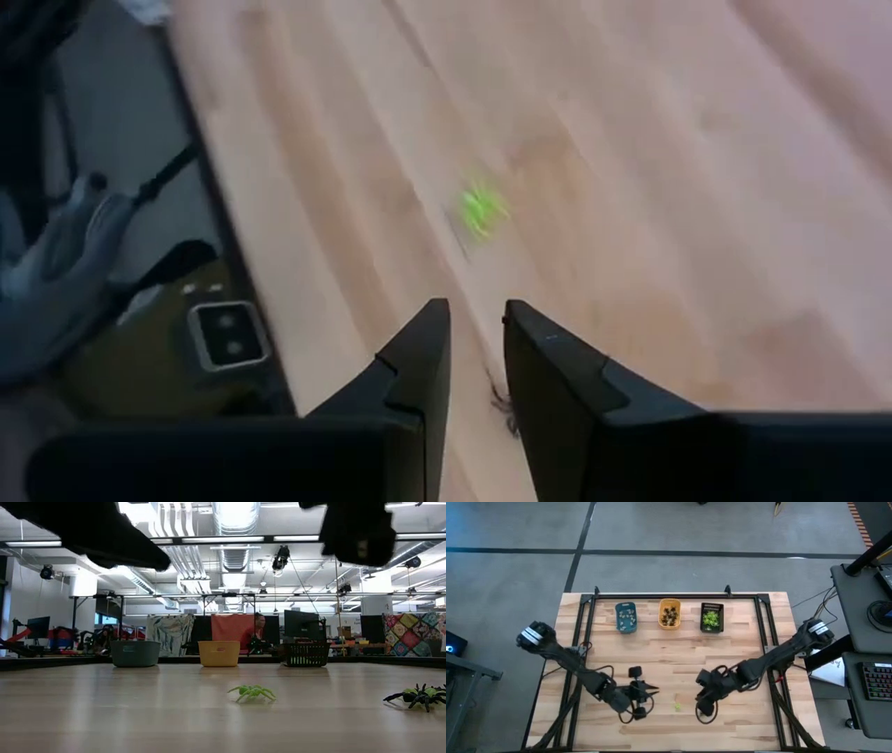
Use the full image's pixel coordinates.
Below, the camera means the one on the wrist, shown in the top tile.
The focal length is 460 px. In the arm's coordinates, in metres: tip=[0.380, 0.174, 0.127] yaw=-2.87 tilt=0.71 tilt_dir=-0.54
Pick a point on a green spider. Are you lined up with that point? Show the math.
Green spider: pixel (480, 210)
Where the gripper would land if it went straight down: (600, 321)
Gap right in the picture ~ -0.060 m
Gap up in the picture ~ 0.059 m
Picture right, in the arm's axes = (cos(yaw), sin(yaw)) = (cos(-2.87), sin(-2.87)) = (-0.963, -0.268)
Picture up, in the arm's axes = (-sin(yaw), cos(yaw)) = (0.268, -0.963)
Move = gap right * picture right + gap up * picture up = -0.060 * (-0.963, -0.268) + 0.059 * (0.268, -0.963) = (0.074, -0.041) m
Target = tip + move = (0.380, 0.174) + (0.074, -0.041) = (0.454, 0.133) m
Distance to move = sqrt(0.074**2 + (-0.041)**2) = 0.085 m
Lined up (within 0.02 m)? 0.085 >= 0.02, so no
